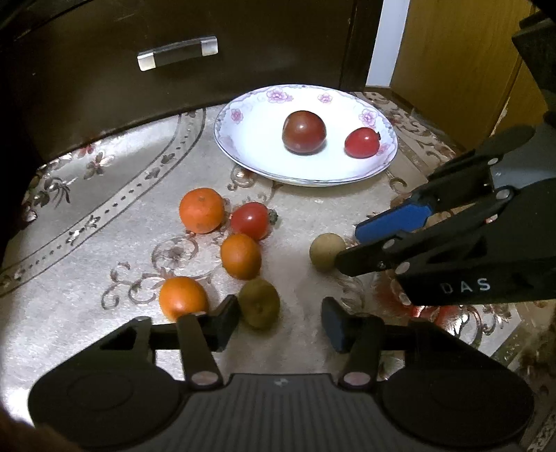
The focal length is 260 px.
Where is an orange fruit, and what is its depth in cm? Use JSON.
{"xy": [201, 208], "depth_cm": 18.1}
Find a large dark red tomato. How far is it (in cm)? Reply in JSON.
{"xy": [304, 132], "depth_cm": 21.9}
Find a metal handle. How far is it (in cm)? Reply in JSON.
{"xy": [205, 46], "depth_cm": 21.5}
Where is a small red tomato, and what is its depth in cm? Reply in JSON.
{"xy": [361, 143], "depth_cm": 22.4}
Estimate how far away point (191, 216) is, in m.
0.180
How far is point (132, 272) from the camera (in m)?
0.174
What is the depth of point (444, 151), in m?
0.277
